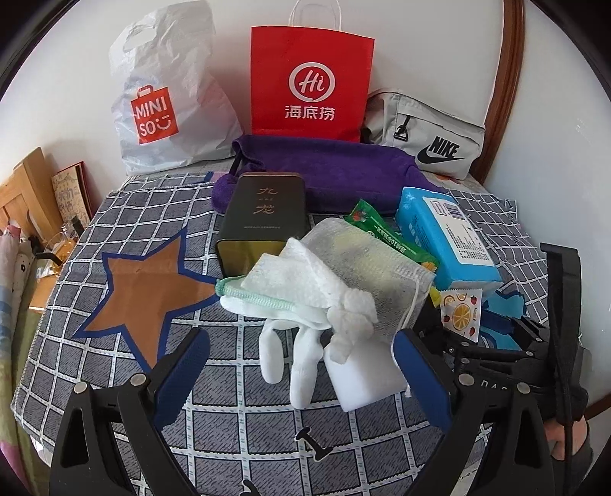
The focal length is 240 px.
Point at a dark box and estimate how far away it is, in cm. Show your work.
Pixel: (266, 212)
Opposite edges: (222, 225), (306, 220)
Apparent size = √((306 - 222)² + (225 - 220)²) = 84 px
Real size ≈ 7.5 cm
Distance from the camera = focal length · real size / apparent size = 240 · 7.5 / 84 = 21.4 cm
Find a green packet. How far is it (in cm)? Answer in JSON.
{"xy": [363, 216], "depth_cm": 26.9}
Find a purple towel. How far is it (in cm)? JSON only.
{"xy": [340, 173], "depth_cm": 39.0}
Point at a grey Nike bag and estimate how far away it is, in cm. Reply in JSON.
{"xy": [444, 143], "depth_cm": 41.1}
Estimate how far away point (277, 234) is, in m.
0.189
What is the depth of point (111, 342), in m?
0.164
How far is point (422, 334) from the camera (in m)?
0.150
